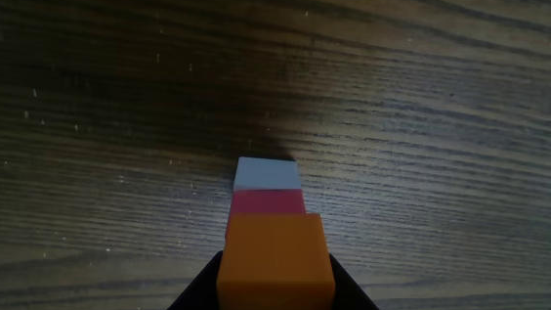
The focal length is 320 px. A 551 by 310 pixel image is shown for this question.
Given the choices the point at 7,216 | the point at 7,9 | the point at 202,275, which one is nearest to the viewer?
the point at 202,275

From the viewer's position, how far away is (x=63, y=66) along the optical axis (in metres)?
0.123

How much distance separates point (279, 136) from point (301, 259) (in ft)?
0.218

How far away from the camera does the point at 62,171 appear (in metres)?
0.140

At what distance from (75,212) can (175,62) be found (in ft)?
0.289

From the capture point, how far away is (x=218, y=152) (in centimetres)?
13.8

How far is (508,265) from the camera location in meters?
0.167

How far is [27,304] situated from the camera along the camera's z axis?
6.66 inches

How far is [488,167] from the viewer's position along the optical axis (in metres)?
0.145

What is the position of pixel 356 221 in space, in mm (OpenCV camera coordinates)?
(39, 32, 154)

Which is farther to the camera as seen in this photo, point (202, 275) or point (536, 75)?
point (536, 75)

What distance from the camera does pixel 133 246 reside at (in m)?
0.156

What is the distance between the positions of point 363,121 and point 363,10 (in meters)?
0.044

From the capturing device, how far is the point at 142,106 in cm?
13.0

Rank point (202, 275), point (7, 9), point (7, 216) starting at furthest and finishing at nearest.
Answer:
point (7, 216) → point (7, 9) → point (202, 275)

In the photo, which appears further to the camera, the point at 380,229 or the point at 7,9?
the point at 380,229

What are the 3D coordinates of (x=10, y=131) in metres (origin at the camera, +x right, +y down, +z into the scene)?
(-0.113, -0.010, 0.132)

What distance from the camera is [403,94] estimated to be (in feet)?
0.430

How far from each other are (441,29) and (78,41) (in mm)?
140

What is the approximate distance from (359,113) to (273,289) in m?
0.085

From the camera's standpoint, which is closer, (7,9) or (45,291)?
(7,9)

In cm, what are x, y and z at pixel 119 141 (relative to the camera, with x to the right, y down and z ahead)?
(-6.7, -0.6, 13.5)

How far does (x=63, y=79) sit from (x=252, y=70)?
0.249 ft
